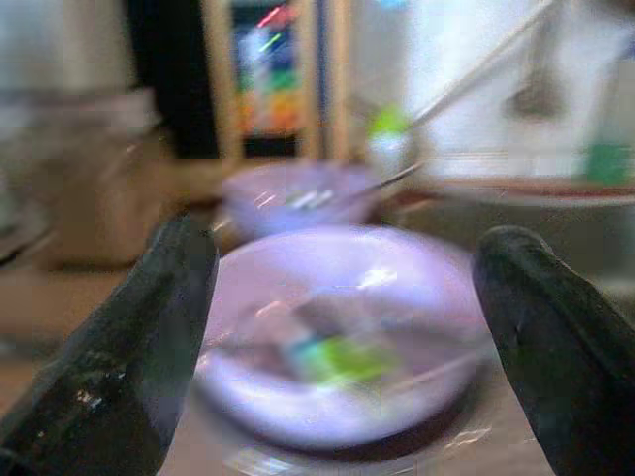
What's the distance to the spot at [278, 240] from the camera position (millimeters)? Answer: 256 millimeters
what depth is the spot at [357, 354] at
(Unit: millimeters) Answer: 204 millimeters
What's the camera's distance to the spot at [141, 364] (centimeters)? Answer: 6.1 centimeters
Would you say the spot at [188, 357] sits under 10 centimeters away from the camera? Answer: Yes
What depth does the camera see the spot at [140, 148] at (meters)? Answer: 0.339 meters
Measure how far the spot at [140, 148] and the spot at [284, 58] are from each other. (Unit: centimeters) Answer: 17.5 centimeters
